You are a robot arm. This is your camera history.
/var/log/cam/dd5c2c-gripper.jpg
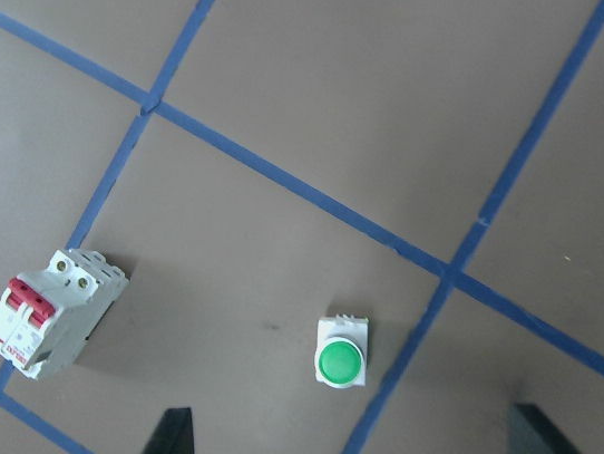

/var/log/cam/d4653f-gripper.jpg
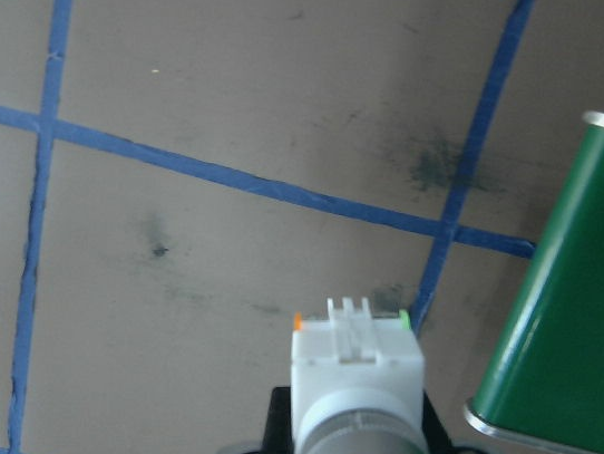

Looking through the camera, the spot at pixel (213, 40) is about 28.5 centimeters away.
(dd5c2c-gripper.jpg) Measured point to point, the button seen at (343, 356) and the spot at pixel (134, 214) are 17.7 centimeters apart.
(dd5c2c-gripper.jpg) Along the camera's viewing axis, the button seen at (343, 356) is 31.1 centimeters out.
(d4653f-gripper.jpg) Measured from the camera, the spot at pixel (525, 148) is 28.8 centimeters away.
